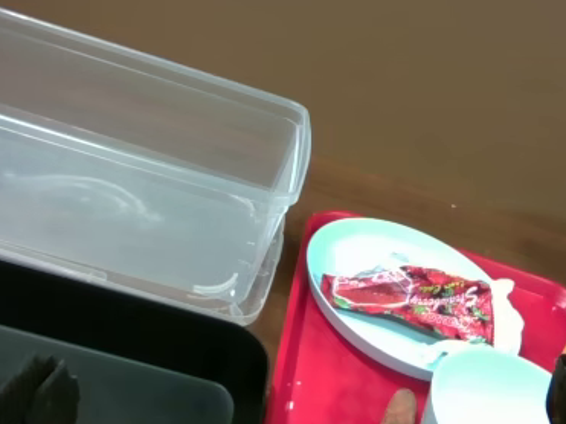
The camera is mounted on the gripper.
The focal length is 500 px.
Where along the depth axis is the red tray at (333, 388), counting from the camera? 0.314 m.
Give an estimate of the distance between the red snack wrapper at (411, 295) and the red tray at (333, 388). 0.101 m
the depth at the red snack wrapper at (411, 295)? Maybe 0.378 m.
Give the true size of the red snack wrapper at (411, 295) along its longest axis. Maybe 0.132 m.
